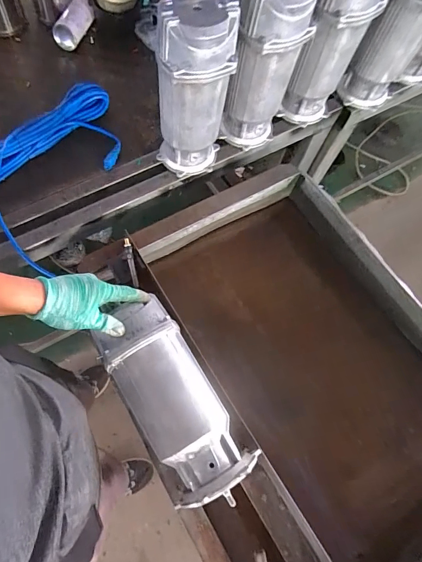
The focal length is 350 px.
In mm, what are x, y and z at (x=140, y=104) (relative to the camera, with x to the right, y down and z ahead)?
(-192, -453, 885)

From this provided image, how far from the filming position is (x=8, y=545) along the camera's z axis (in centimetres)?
22.0

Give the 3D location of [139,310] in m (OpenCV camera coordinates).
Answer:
(-0.115, 0.046, 0.516)

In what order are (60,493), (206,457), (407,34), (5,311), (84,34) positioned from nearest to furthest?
(60,493), (5,311), (206,457), (407,34), (84,34)

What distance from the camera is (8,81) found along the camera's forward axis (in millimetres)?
891

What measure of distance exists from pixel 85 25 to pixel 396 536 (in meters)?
1.412

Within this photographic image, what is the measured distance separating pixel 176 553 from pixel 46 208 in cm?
121.6

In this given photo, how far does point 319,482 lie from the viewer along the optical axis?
78.3 cm

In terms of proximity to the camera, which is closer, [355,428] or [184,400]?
[184,400]

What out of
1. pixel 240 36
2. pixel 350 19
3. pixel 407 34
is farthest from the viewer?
pixel 407 34

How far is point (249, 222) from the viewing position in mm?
896

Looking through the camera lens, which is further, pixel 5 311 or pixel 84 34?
pixel 84 34

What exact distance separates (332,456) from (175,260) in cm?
56.0

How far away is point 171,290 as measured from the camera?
2.634 feet

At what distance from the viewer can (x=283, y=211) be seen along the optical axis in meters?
0.980

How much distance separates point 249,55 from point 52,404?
659 millimetres

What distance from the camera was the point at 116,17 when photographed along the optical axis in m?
0.920

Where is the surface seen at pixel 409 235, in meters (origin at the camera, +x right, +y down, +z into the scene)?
(0.996, -0.228, 1.965)

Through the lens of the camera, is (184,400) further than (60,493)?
Yes

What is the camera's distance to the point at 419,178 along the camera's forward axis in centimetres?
197.4

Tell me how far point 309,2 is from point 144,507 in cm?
142.8

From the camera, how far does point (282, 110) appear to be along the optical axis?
2.895 ft

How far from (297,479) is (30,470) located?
672 millimetres
